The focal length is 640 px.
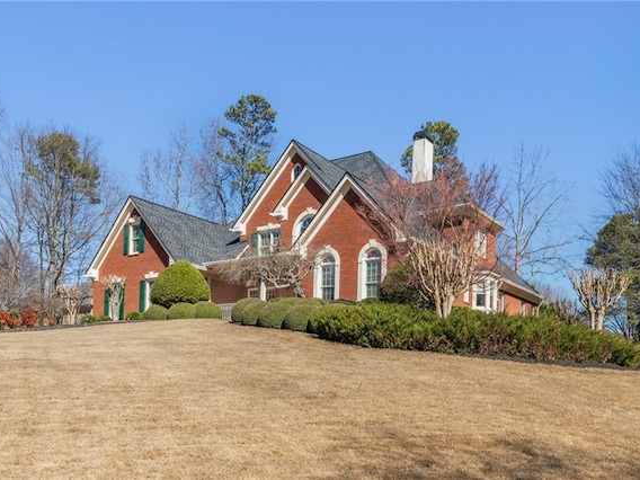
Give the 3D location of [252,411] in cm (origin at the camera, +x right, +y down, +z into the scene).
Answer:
(-93, 238, 885)

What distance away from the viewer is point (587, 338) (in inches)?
582

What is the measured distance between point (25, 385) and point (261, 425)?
4.35 metres

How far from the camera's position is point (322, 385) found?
1079 centimetres

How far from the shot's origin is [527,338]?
14.5 metres

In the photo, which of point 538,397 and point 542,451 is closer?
point 542,451

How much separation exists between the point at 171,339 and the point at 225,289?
12991mm

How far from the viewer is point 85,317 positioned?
96.1 ft

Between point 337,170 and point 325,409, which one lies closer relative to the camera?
point 325,409

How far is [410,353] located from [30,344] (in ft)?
30.4

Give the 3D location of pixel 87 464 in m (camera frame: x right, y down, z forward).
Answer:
(-2.37, 2.29, 6.47)

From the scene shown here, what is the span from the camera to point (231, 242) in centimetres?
3173

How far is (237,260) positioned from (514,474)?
19702 mm

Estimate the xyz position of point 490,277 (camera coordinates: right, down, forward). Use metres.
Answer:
(6.31, 1.40, 23.80)

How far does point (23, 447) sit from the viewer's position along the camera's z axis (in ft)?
22.8

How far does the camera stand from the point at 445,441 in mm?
7801

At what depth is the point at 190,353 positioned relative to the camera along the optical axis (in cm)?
1413

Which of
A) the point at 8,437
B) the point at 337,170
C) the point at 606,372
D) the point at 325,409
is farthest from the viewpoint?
the point at 337,170

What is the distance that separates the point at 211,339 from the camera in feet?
54.9

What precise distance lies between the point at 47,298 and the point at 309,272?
16.2 meters

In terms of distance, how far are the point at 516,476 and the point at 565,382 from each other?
6.00 meters

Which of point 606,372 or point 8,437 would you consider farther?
point 606,372

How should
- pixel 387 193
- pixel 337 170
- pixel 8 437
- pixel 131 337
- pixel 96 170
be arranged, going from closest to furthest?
1. pixel 8 437
2. pixel 131 337
3. pixel 387 193
4. pixel 337 170
5. pixel 96 170
